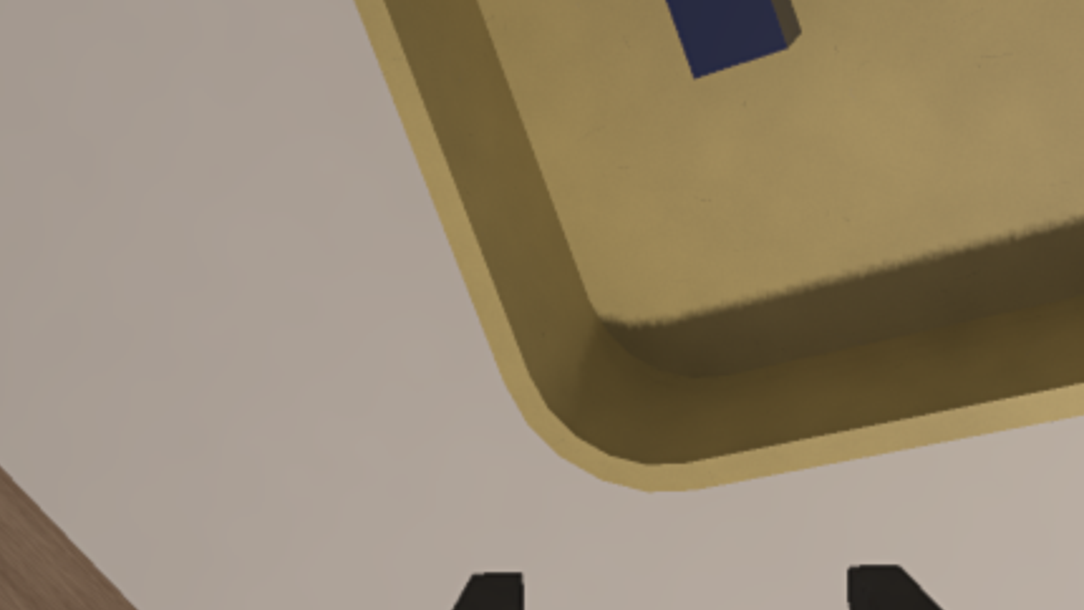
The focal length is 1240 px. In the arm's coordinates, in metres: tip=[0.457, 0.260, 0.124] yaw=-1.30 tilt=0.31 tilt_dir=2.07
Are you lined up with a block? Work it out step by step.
Block: at (732, 11)
Going straight down, the gripper lands at: (868, 115)
Offset right in the picture ~ -0.032 m
Offset up in the picture ~ 0.030 m
Picture right, in the arm's axes = (cos(yaw), sin(yaw)) = (cos(-1.30), sin(-1.30)) = (0.267, -0.964)
Picture up, in the arm's axes = (-sin(yaw), cos(yaw)) = (0.964, 0.267)
Move = offset right * picture right + offset up * picture up = -0.032 * (0.267, -0.964) + 0.030 * (0.964, 0.267) = (0.020, 0.039) m
Target = tip + move = (0.457, 0.260) + (0.020, 0.039) = (0.477, 0.299) m
Distance to move = sqrt(0.020**2 + 0.039**2) = 0.044 m
Lined up (within 0.02 m)? 0.044 >= 0.02, so no
